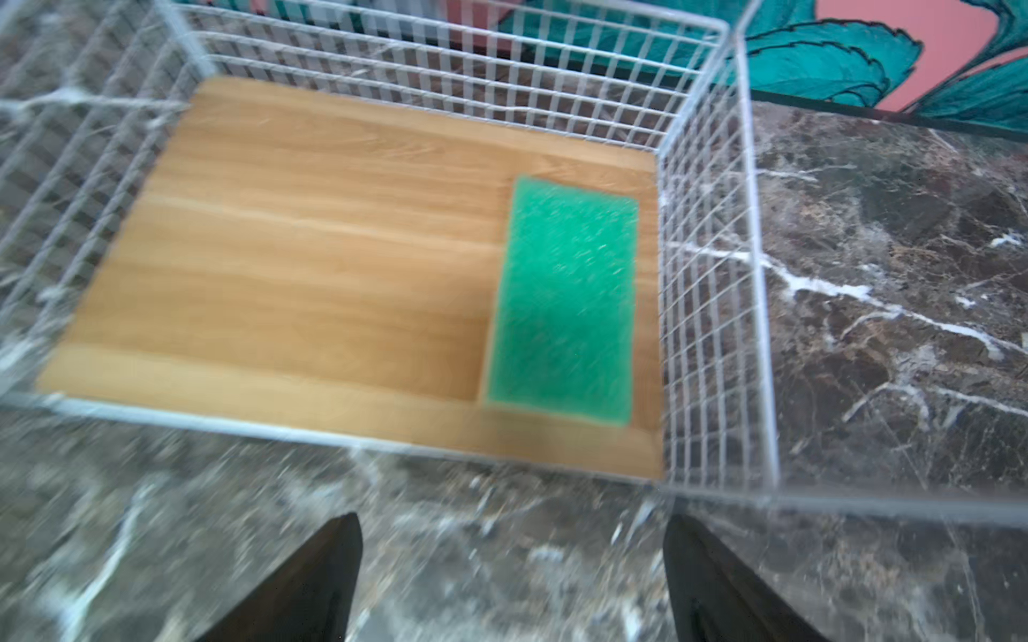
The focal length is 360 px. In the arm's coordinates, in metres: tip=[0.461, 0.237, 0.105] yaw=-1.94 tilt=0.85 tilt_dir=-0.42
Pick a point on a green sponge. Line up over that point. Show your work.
Green sponge: pixel (565, 302)
Going straight down, the gripper lands at: (496, 514)
Offset right in the picture ≈ 0.032 m
Offset up in the picture ≈ 0.091 m
Picture right, in the arm's axes = (cos(yaw), sin(yaw)) = (cos(-1.94), sin(-1.94)) = (-0.361, -0.933)
Picture up, in the arm's axes = (-sin(yaw), cos(yaw)) = (0.933, -0.361)
Move = offset right × picture right + offset up × picture up = 0.032 × (-0.361, -0.933) + 0.091 × (0.933, -0.361) = (0.073, -0.063) m
Target = tip + move = (0.461, 0.237) + (0.073, -0.063) = (0.534, 0.174) m
Length of the move = √(0.073² + (-0.063)²) = 0.096 m
Already lined up (within 0.02 m)? 0.096 ≥ 0.02, so no
